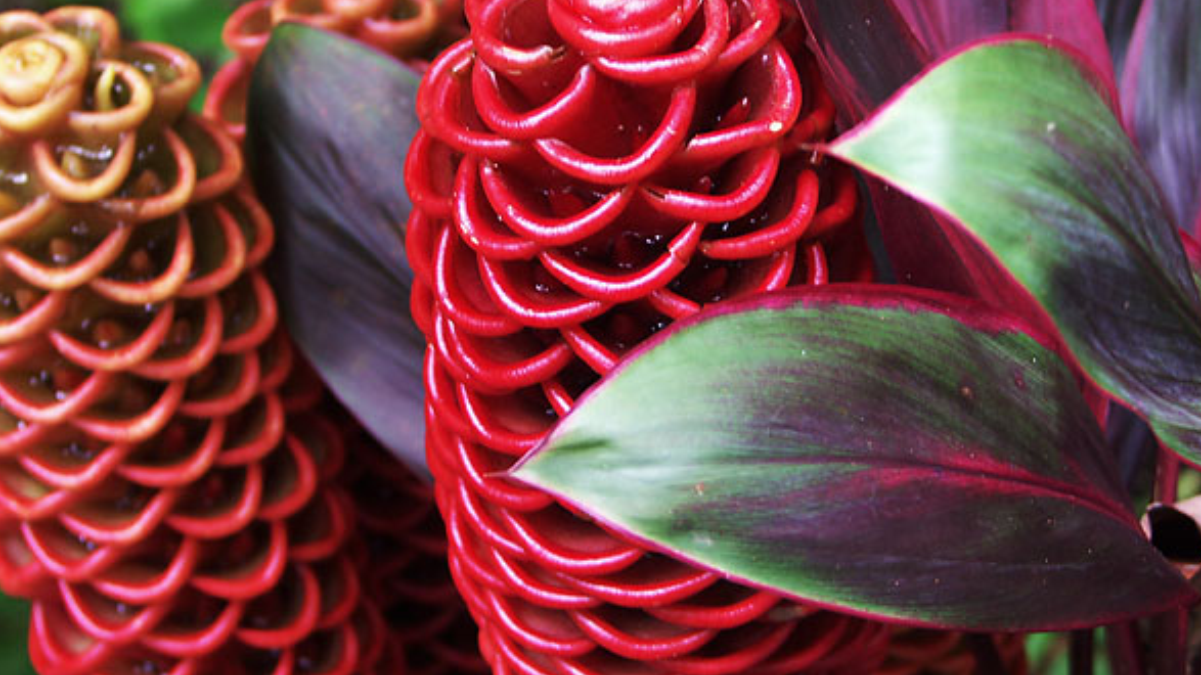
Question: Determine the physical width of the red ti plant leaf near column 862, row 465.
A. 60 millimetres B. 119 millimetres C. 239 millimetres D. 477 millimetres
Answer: A

